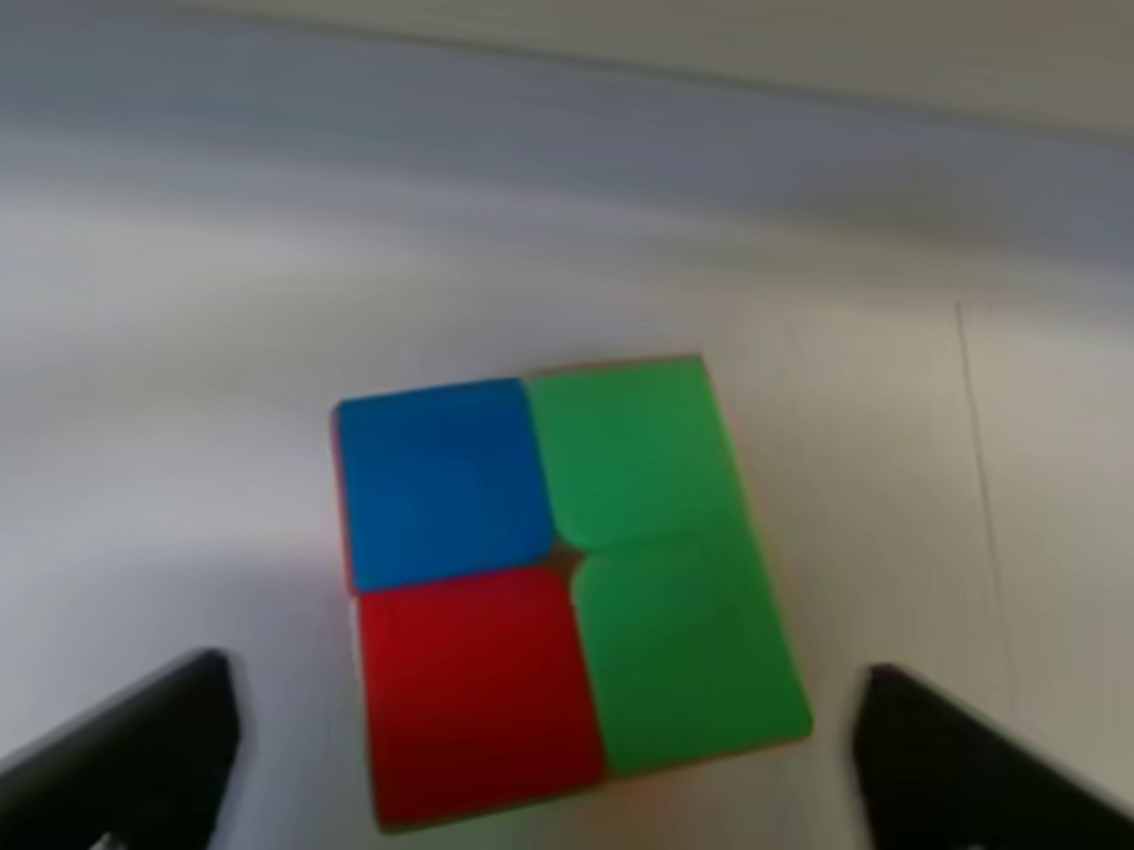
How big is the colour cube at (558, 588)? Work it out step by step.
Physical size ≈ 5.2 cm
Edge pixels: (516, 379), (597, 782)
Apparent size = √((597 - 516)² + (782 - 379)²) = 411 px
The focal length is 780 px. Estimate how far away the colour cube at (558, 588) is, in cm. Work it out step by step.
Distance from the camera = focal length · physical size / apparent size = 780 · 5.2 / 411 = 9.9 cm
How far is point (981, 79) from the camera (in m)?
0.193
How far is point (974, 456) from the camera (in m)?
0.171
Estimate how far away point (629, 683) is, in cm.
9.3
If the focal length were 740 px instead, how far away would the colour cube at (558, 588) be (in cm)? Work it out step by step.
Distance from the camera = focal length · physical size / apparent size = 740 · 5.2 / 411 = 9.4 cm
